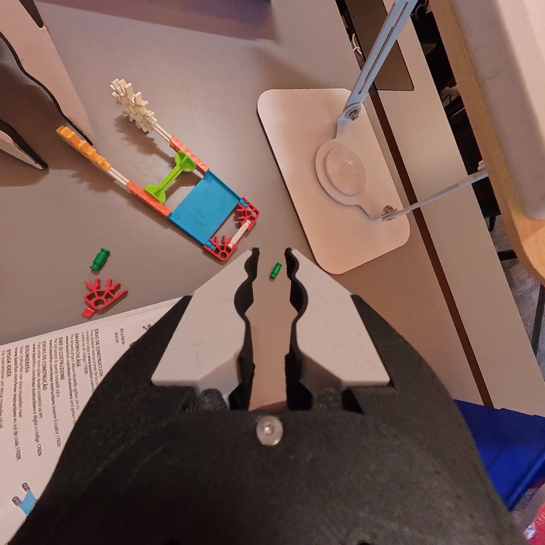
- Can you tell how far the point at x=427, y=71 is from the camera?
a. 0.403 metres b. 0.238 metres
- a.
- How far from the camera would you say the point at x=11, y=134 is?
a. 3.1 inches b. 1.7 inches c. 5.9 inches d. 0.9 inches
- c.
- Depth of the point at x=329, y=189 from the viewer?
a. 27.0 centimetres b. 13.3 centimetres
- a.
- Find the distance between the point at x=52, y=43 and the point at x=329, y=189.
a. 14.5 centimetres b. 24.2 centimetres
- b.
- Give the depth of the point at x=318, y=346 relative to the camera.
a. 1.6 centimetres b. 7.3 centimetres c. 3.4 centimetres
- b.
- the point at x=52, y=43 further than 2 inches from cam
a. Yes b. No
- a.
